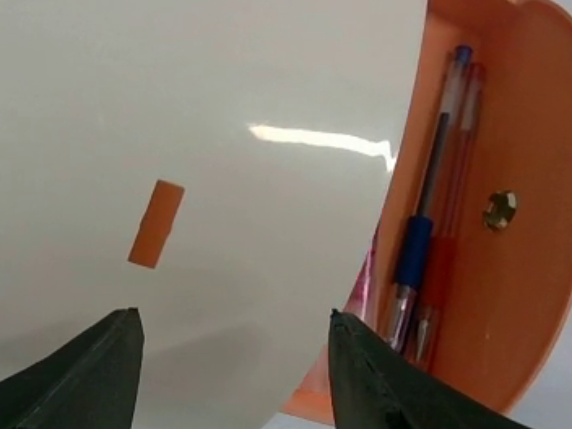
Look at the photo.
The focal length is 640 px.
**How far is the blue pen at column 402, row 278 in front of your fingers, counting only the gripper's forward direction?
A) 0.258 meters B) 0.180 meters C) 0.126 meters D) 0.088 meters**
D

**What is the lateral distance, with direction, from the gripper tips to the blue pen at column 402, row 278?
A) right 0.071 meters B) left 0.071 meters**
A

